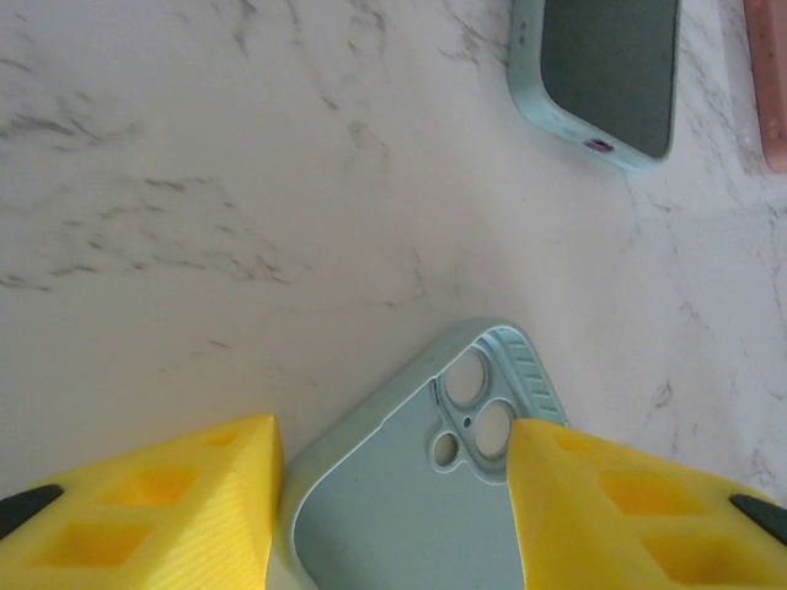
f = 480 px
- If the phone near (592, 64) were moved to the opposite side of the gripper, would it then be to the right of the gripper from the camera's view?
Options: yes | no
- no
- Suppose you stand behind the camera facing the same way. Which shoulder, right or left, is the phone near (592, 64) farther from?
Options: right | left
- left
